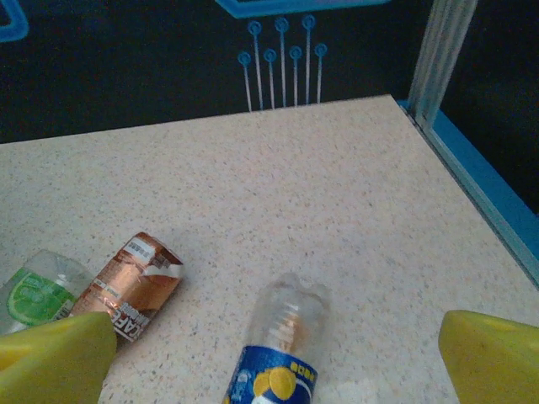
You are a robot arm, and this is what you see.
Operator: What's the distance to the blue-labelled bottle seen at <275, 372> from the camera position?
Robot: 0.208 metres
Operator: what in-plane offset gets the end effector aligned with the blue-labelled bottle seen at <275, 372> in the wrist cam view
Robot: right: 0.001 metres / down: 0.115 metres
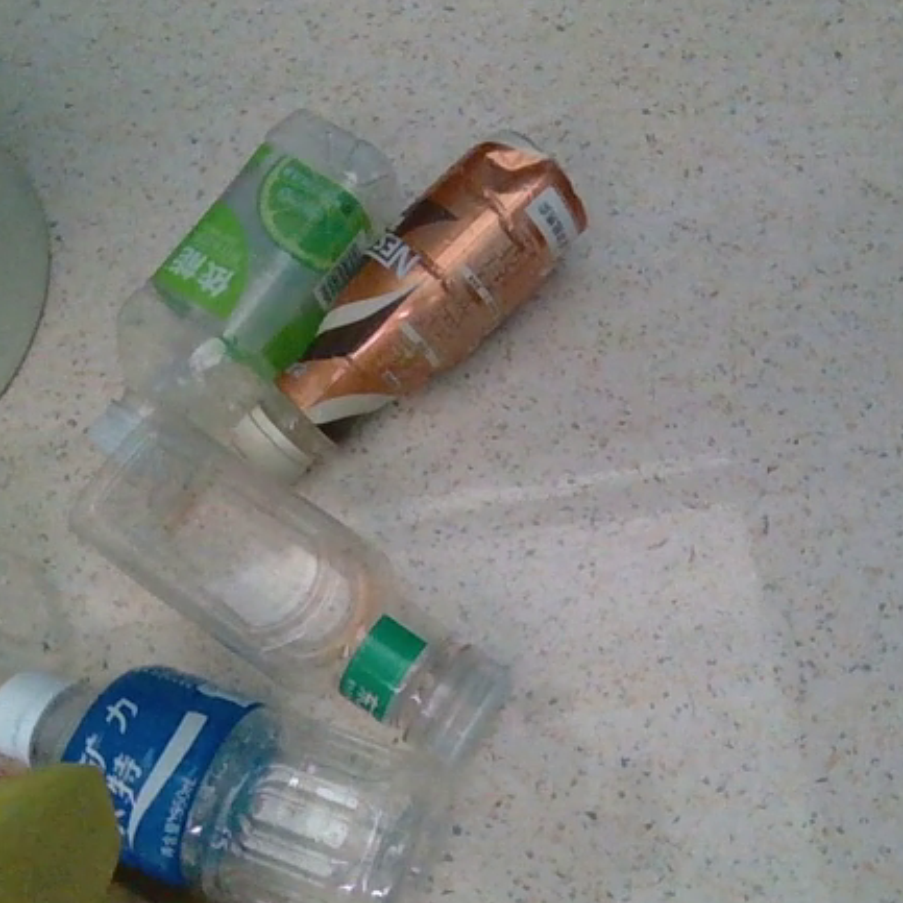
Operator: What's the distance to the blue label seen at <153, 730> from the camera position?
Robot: 0.259 metres
